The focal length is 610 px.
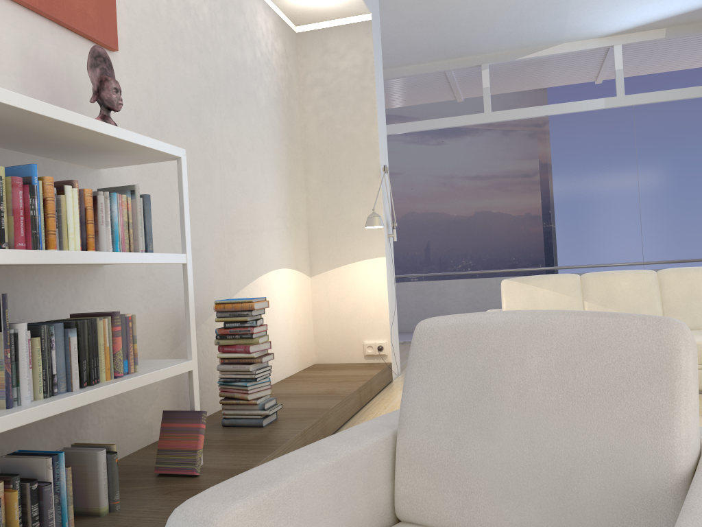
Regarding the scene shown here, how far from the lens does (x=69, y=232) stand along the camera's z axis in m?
2.06

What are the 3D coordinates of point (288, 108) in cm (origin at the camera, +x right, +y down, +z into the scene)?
(-54, -134, 524)

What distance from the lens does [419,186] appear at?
12.9 meters

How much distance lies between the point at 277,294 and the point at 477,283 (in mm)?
4636

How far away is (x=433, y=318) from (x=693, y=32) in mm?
7130

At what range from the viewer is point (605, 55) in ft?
25.0

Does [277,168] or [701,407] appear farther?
[277,168]

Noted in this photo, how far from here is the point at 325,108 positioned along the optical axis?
5.48 meters

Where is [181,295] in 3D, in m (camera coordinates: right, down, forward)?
(-0.96, 0.18, 3.43)

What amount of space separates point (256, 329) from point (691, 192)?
587cm

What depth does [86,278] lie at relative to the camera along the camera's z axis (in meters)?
2.69

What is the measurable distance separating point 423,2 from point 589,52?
8.77ft

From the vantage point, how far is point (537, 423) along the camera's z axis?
1270 millimetres

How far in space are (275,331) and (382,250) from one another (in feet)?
4.09

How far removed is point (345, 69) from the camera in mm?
5422

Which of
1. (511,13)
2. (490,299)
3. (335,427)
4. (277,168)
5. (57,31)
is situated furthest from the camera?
(490,299)

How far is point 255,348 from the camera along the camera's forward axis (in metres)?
3.34

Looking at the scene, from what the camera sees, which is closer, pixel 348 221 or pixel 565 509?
pixel 565 509

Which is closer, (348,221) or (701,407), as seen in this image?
(701,407)

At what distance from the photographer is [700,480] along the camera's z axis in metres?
1.05

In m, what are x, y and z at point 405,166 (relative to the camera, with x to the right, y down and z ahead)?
(1.14, -2.04, 12.76)

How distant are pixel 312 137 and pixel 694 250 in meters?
4.66

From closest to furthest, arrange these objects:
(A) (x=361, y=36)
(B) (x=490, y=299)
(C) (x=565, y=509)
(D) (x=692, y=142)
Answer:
(C) (x=565, y=509) < (A) (x=361, y=36) < (D) (x=692, y=142) < (B) (x=490, y=299)
